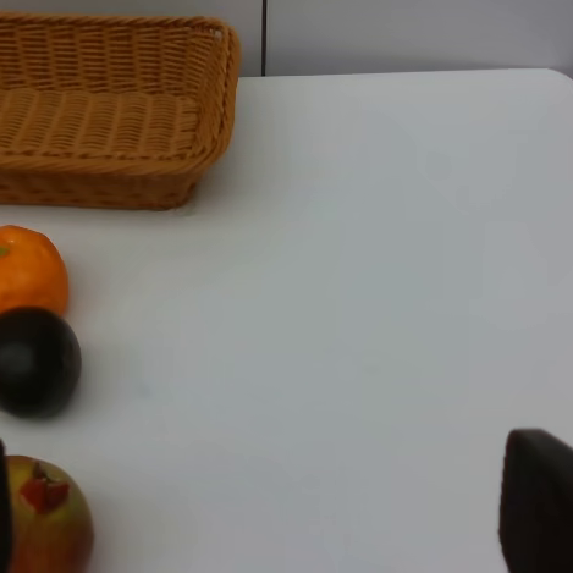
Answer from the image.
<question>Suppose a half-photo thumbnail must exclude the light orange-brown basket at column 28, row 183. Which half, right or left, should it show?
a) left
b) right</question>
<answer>b)</answer>
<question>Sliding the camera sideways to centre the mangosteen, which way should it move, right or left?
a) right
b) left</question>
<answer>b)</answer>
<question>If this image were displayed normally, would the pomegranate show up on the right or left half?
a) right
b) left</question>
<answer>b)</answer>
